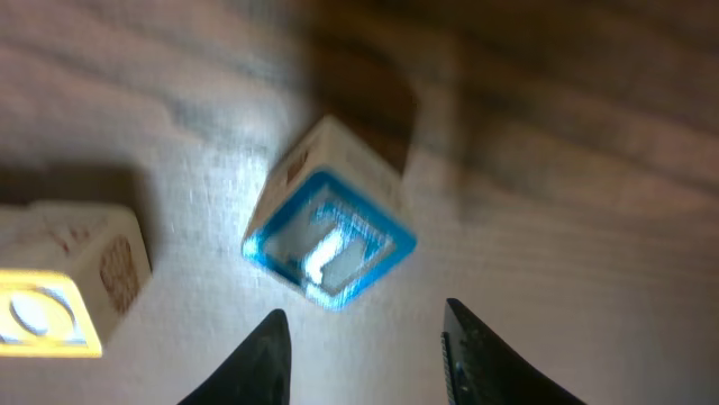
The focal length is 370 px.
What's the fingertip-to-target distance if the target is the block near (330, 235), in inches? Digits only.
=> 1.2
